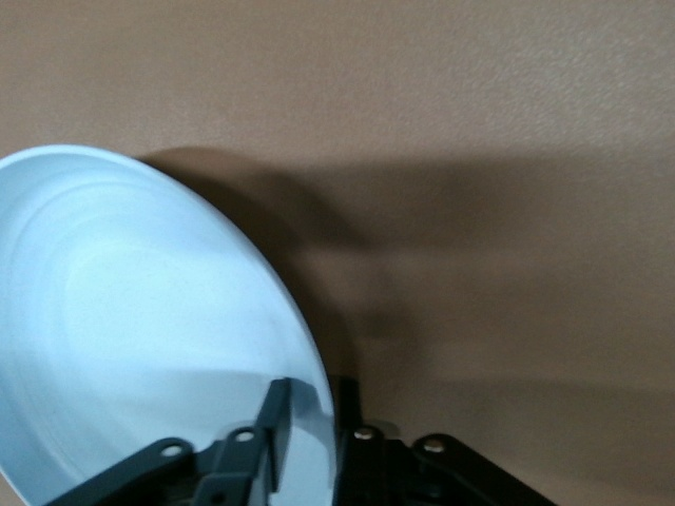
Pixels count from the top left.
What's the depth of the spot at 359,354 in this frame? In cm, please. Format: JSON
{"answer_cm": 15.4}
Compare the blue plate located at 138,326 with the spot at 422,289: which one is closer to the camera? Format: JSON
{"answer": "spot at 422,289"}
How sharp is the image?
Slightly blurry and grainy
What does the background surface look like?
It is a plain brown surface with a slight sheen.
Report the depth value at the spot at 428,343. In cm, please. Format: JSON
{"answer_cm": 14.3}
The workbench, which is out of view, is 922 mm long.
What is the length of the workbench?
The workbench is 922 mm long.
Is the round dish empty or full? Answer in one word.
Empty
